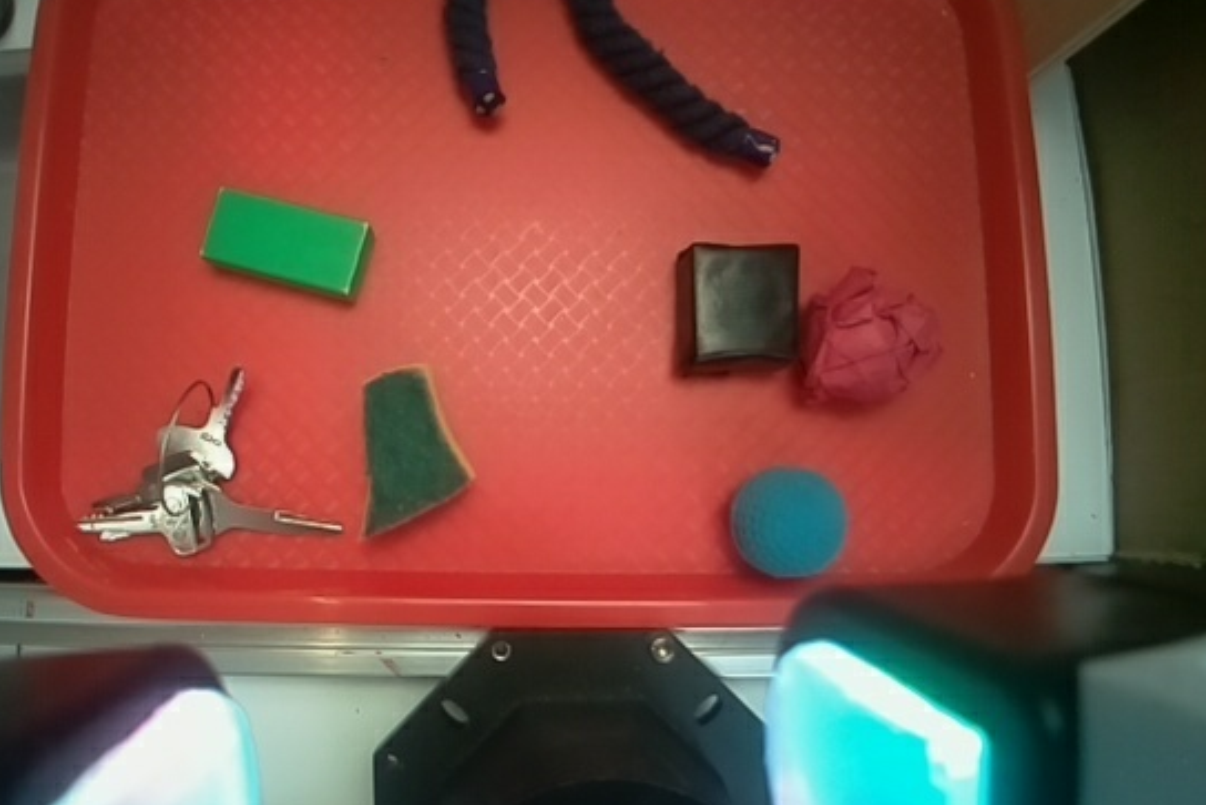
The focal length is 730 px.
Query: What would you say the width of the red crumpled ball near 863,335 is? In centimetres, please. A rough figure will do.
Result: 5 cm
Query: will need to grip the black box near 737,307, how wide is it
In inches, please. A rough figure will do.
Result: 2 in
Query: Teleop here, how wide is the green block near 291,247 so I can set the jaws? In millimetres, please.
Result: 33 mm
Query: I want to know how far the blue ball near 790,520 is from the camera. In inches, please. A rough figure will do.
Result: 11 in
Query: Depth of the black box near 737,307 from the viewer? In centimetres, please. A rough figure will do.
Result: 29 cm
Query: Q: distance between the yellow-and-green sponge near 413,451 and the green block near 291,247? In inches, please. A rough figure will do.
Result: 4 in
